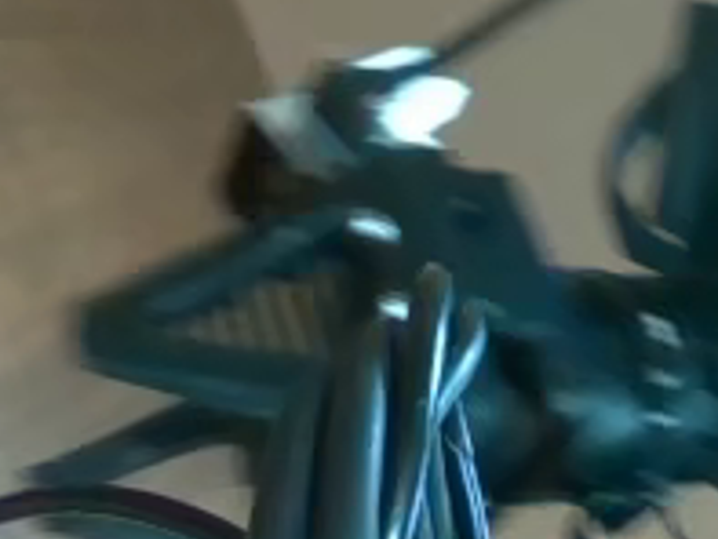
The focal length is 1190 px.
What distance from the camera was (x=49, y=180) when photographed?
1.823 feet

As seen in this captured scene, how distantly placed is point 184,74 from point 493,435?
541 millimetres

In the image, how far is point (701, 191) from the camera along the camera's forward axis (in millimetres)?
294

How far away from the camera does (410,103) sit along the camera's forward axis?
319 mm

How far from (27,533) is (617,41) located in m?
0.553

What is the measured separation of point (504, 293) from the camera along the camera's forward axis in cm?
24.4

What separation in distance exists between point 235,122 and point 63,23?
0.191 metres

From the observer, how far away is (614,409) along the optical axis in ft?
0.850

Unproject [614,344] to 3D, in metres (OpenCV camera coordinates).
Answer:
(0.057, 0.017, 0.268)

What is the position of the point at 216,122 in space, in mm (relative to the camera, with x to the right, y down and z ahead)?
(-93, -97, 768)

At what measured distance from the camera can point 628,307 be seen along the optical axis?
283 millimetres

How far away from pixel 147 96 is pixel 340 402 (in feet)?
2.015

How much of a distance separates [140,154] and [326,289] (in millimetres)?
430

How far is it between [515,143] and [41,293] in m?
0.439

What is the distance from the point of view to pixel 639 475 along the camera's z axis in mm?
281

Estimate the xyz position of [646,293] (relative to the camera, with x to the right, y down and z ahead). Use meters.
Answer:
(0.069, 0.006, 0.289)

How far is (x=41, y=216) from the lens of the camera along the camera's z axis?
1.777 ft

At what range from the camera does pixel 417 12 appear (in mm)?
857
